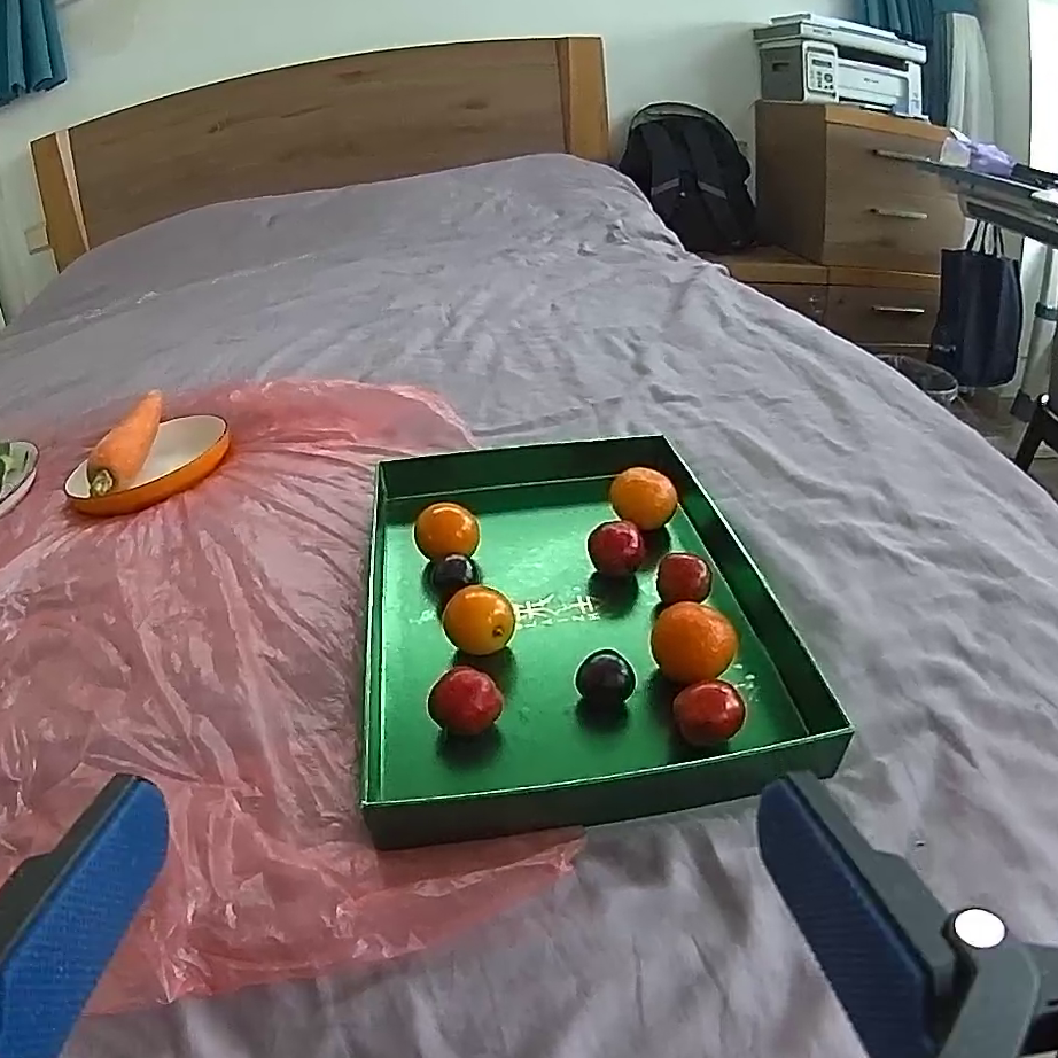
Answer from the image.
Operator: Take the orange-rimmed plate seen at (193, 442) as the reference point: in the frame, is the green tray seen at (550, 763) up or down from it?
a. up b. down
Robot: b
Operator: Would you say the small red fruit seen at (467, 701) is wider than 2 inches?
a. Yes b. No
Robot: b
Operator: Which way along the image's horizontal axis does the orange-rimmed plate seen at (193, 442) need to go to meet the small red fruit seen at (467, 701)? Select left or right.
a. left b. right
Robot: b
Operator: If the robot picked up the small red fruit seen at (467, 701), which horizontal direction would it need to carry it to reach the carrot seen at (123, 452)?
a. right b. left
Robot: b
Operator: If the robot picked up the green tray seen at (550, 763), would it need to carry it left or right to reach the orange-rimmed plate seen at (193, 442)?
a. left b. right
Robot: a
Operator: Imagine the robot picked up the orange-rimmed plate seen at (193, 442) and placed it at the green tray seen at (550, 763). Would it have moved the object closer to the camera or farther from the camera?
a. farther b. closer
Robot: b
Operator: quick one: in the image, would the carrot seen at (123, 452) go down or up to get to the small red fruit seen at (467, 701)?
a. up b. down
Robot: b
